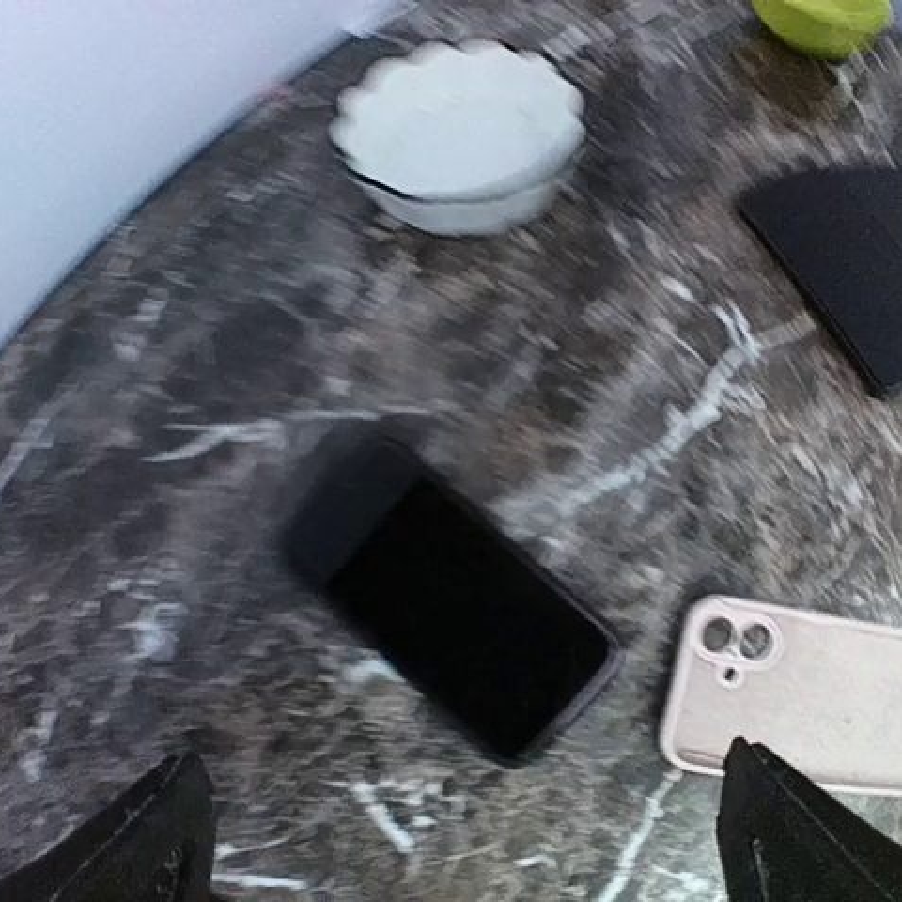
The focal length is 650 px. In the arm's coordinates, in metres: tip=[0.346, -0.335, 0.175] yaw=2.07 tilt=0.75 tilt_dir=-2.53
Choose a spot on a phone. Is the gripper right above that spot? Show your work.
Phone: pixel (453, 602)
Spot straight below the gripper: (511, 714)
Error right in the image ≈ -0.022 m
Error up in the image ≈ 0.049 m
Image right, in the arm's axes = (cos(yaw), sin(yaw)) = (cos(2.07), sin(2.07)) = (-0.479, 0.878)
Image up, in the arm's axes = (-sin(yaw), cos(yaw)) = (-0.878, -0.479)
Move = error right × image right + error up × image up = -0.022 × (-0.479, 0.878) + 0.049 × (-0.878, -0.479) = (-0.032, -0.043) m
New position = tip + move = (0.346, -0.335) + (-0.032, -0.043) = (0.314, -0.378) m
Distance to move = √((-0.032)² + (-0.043)²) = 0.054 m
Lined up (within 0.02 m)? 0.054 ≥ 0.02, so no
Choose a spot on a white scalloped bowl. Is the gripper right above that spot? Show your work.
White scalloped bowl: pixel (461, 136)
Spot straight below the gripper: (511, 714)
Error right in the image ≈ -0.014 m
Error up in the image ≈ 0.319 m
Image right, in the arm's axes = (cos(yaw), sin(yaw)) = (cos(2.07), sin(2.07)) = (-0.479, 0.878)
Image up, in the arm's axes = (-sin(yaw), cos(yaw)) = (-0.878, -0.479)
Move = error right × image right + error up × image up = -0.014 × (-0.479, 0.878) + 0.319 × (-0.878, -0.479) = (-0.273, -0.165) m
New position = tip + move = (0.346, -0.335) + (-0.273, -0.165) = (0.073, -0.500) m
Distance to move = √((-0.273)² + (-0.165)²) = 0.319 m
Lined up (within 0.02 m)? 0.319 ≥ 0.02, so no
